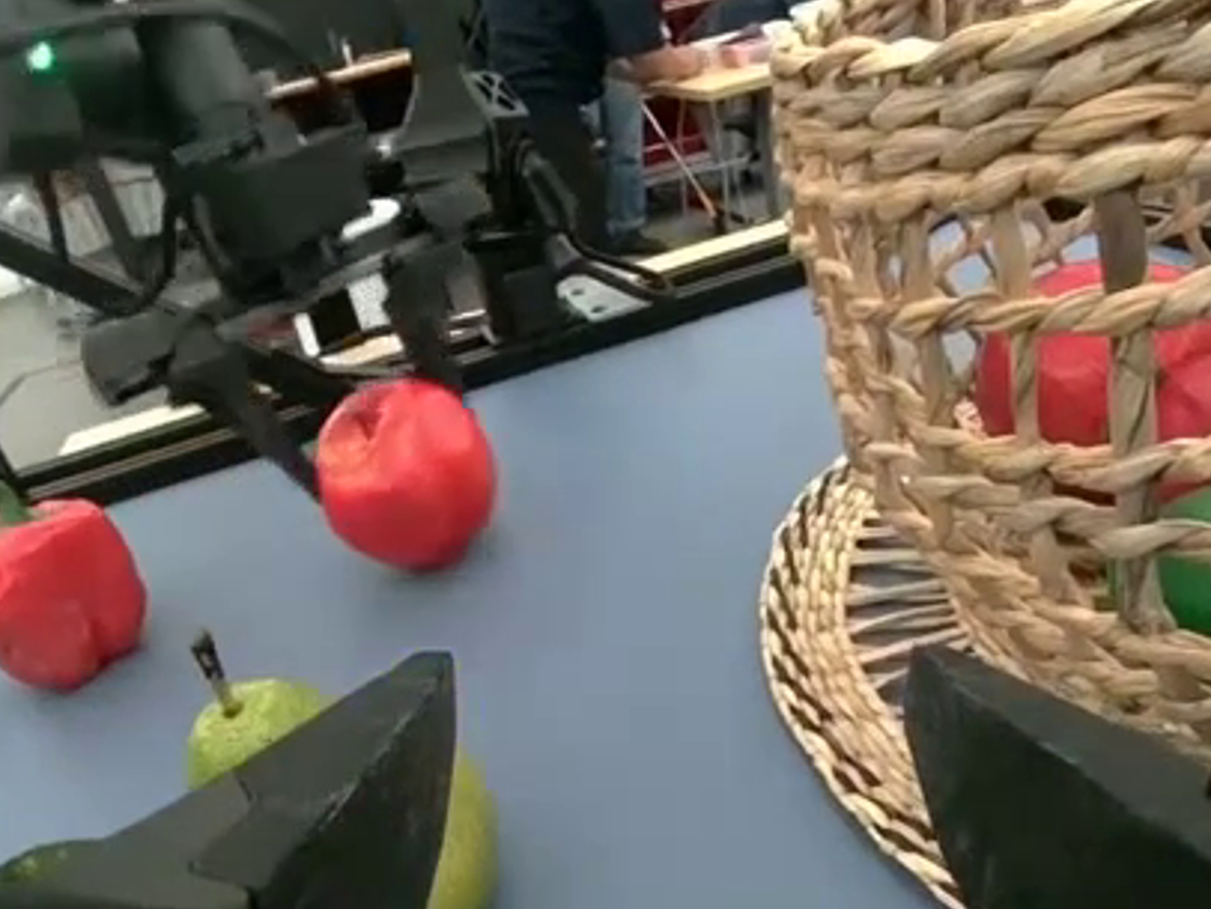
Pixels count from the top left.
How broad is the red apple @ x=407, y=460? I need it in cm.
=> I'd put it at 7 centimeters.
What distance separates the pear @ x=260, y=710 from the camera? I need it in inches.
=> Its depth is about 8 inches.
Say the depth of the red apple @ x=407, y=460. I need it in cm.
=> Roughly 39 centimeters.
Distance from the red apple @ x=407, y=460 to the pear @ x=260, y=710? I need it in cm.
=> The distance is about 19 centimeters.
